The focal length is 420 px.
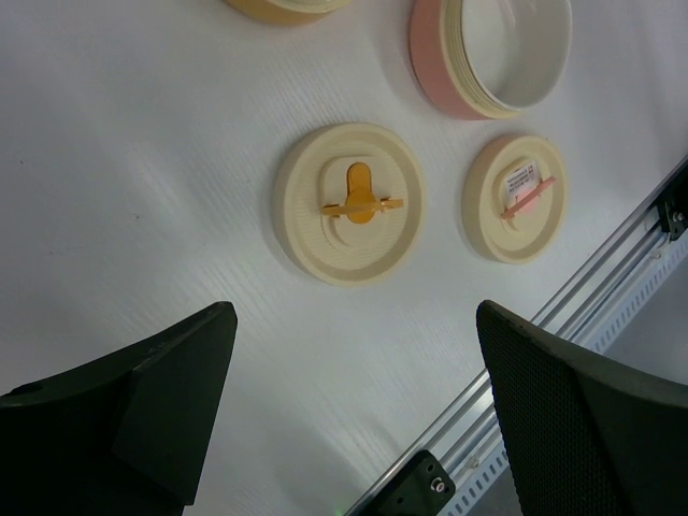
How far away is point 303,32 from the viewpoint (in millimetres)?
268

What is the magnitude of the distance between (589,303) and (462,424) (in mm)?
211

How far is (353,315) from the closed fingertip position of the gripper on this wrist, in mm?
180

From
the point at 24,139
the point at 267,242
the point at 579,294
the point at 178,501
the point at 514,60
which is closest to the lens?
the point at 178,501

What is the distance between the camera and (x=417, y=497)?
0.395m

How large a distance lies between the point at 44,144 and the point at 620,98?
0.510 metres

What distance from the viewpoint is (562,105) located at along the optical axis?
1.306ft

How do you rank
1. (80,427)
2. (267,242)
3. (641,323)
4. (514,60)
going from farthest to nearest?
(641,323) > (514,60) > (267,242) > (80,427)

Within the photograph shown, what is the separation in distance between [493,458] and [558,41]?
0.403 meters

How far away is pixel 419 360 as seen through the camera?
37.2cm

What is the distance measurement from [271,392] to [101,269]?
0.466 ft

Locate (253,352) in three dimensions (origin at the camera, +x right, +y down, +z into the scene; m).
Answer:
(-0.067, 0.065, 0.293)

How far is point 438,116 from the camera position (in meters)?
0.331

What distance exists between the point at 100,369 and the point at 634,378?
108 millimetres

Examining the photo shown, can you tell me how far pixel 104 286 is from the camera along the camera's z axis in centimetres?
24.1

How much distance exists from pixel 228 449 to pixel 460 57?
31.1cm

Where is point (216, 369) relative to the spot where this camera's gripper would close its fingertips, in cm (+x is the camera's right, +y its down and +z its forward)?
(-4.3, 1.6, -1.7)

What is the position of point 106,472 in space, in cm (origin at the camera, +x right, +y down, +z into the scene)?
(-4.5, 3.9, 7.6)

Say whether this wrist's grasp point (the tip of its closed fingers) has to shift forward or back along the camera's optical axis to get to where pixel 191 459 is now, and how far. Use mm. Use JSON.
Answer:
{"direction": "back", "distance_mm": 37}

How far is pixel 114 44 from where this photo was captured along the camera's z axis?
221mm

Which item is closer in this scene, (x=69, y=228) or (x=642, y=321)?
(x=69, y=228)

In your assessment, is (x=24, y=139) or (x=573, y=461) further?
(x=24, y=139)

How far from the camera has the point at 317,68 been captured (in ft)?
0.907

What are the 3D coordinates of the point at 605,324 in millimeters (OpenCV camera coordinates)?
(312, 79, 506)

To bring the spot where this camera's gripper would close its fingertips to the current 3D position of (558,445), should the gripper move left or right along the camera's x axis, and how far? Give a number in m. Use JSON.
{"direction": "right", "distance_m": 0.044}

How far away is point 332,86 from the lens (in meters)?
0.284
